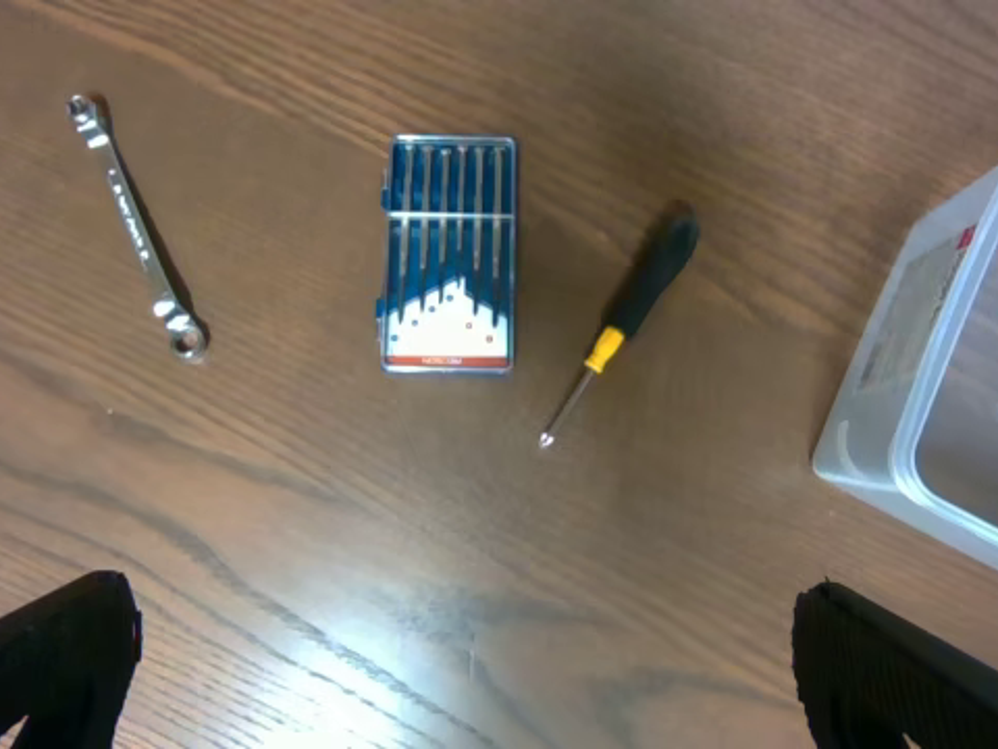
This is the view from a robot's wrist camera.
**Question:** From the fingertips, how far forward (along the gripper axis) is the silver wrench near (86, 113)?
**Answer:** 34.0 cm

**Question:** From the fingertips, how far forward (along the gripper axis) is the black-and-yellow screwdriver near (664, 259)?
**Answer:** 29.5 cm

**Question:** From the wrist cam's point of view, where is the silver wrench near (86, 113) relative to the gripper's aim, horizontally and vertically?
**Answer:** left: 22.0 cm and up: 3.8 cm

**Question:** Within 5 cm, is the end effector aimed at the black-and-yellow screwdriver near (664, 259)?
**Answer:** nope

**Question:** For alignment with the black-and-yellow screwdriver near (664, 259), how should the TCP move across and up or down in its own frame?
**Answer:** right: 10.9 cm and down: 3.5 cm

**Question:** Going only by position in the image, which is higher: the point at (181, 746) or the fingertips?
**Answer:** the fingertips

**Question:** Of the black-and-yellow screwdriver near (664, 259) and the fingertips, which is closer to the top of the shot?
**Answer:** the black-and-yellow screwdriver near (664, 259)

